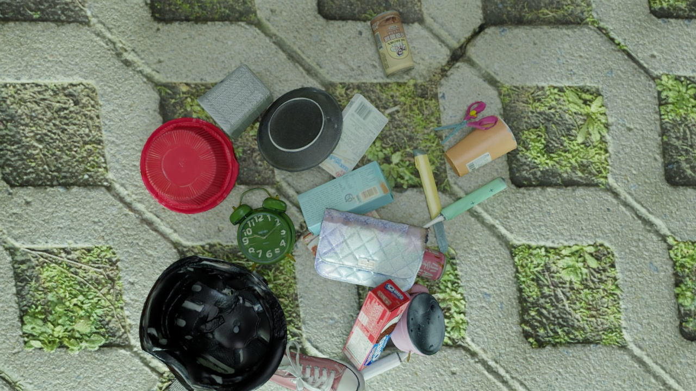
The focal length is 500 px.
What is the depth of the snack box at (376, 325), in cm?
92.7
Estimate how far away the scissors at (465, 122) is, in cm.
96.8
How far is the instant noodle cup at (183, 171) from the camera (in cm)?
96.6
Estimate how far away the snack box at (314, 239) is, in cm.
99.7
